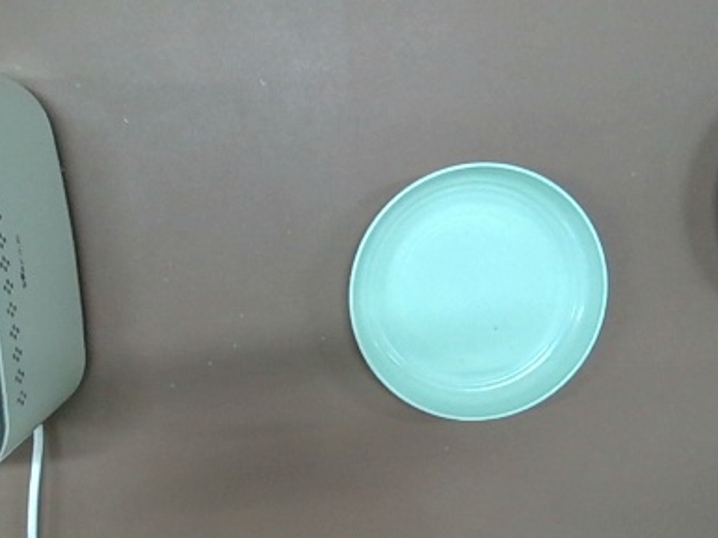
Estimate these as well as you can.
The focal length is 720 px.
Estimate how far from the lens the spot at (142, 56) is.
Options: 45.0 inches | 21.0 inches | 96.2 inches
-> 21.0 inches
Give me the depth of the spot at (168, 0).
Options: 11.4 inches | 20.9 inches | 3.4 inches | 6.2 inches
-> 20.9 inches
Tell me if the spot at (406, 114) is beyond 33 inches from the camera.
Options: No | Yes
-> No
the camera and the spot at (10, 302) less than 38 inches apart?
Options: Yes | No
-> Yes
